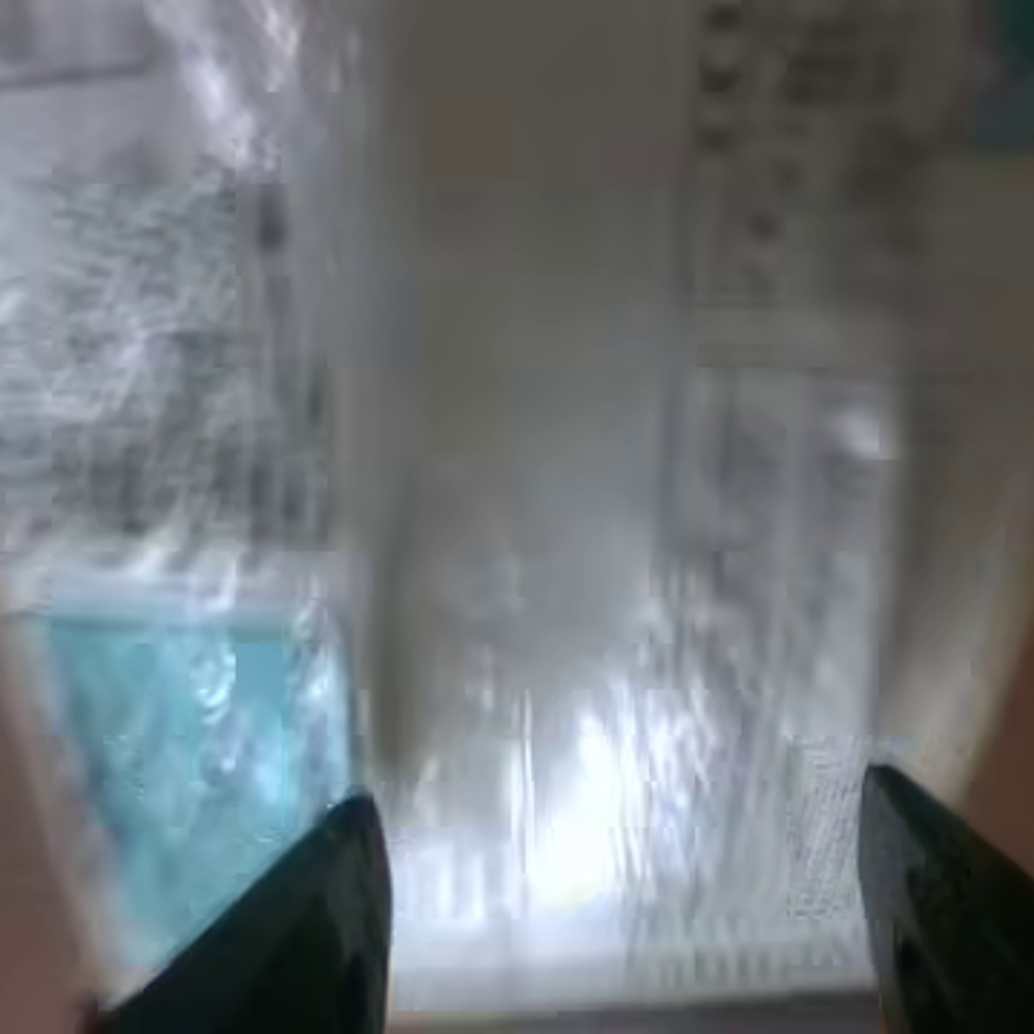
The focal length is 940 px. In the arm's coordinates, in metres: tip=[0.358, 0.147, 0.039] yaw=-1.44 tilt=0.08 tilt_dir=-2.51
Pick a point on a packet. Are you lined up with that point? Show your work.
Packet: at (633, 432)
Where the gripper would land: (583, 594)
Error right in the image ≈ 0.006 m
Error up in the image ≈ 0.026 m
Image right, in the arm's axes = (cos(yaw), sin(yaw)) = (cos(-1.44), sin(-1.44)) = (0.130, -0.991)
Image up, in the arm's axes = (-sin(yaw), cos(yaw)) = (0.991, 0.130)
Move = error right · image right + error up · image up = 0.006 · (0.130, -0.991) + 0.026 · (0.991, 0.130) = (0.027, -0.003) m
Goal = tip + move = (0.358, 0.147) + (0.027, -0.003) = (0.385, 0.144) m
Length of the move = √(0.027² + (-0.003)²) = 0.027 m
Lined up (within 0.02 m)? 0.027 ≥ 0.02, so no
